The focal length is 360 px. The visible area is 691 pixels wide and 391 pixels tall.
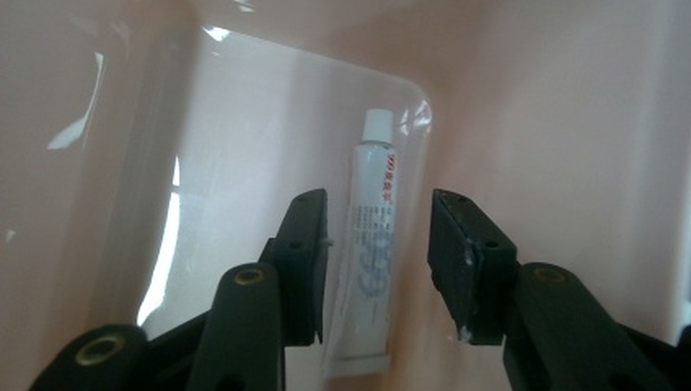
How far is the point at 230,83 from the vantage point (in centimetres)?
16.9

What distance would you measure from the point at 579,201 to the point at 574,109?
0.028m

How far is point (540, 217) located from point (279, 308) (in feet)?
0.279

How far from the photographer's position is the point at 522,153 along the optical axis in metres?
0.122

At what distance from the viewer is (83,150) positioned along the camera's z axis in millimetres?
144

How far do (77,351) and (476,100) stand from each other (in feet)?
0.524

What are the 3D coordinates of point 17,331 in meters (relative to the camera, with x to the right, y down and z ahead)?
(-0.118, 0.049, 0.126)

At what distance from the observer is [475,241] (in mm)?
76

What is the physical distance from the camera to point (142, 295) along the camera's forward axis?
6.37 inches

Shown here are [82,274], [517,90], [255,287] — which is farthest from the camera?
[82,274]

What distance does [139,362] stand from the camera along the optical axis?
5.3 cm

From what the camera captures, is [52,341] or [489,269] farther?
[52,341]

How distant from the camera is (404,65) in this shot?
17.5 cm

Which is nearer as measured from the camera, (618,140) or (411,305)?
(618,140)

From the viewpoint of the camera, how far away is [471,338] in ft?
0.252

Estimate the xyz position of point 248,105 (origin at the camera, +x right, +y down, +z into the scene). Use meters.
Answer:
(-0.047, -0.044, 0.171)

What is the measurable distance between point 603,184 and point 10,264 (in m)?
0.180
